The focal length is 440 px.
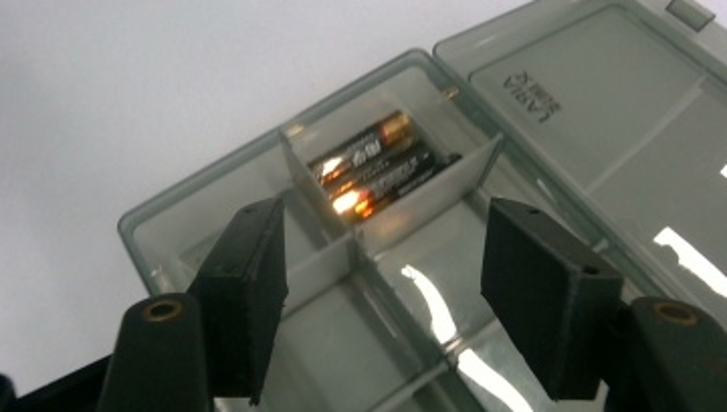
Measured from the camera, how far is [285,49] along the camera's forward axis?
22.4 centimetres

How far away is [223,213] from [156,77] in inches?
3.51

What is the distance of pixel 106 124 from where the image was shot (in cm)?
20.8

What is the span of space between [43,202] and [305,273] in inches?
5.36

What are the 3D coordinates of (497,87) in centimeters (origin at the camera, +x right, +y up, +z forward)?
(5.9, 5.2, 19.5)

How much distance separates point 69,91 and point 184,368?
0.720 feet

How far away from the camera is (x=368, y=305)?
171 mm

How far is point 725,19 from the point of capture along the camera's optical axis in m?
0.23

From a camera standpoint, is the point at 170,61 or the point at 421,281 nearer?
the point at 421,281

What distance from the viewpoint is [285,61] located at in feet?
0.73

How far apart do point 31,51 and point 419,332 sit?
0.804 ft

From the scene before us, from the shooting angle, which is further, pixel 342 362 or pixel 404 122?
pixel 404 122

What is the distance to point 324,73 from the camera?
0.716ft

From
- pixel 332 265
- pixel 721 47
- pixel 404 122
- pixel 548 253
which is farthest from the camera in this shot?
pixel 721 47

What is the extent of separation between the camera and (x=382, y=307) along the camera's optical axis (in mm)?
171

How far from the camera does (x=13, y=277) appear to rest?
0.18m

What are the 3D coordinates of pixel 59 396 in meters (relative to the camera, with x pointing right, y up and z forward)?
(-0.044, -0.027, 0.060)

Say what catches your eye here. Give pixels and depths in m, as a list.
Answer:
- batteries (376, 162): 0.187 m
- lid (625, 101): 0.208 m
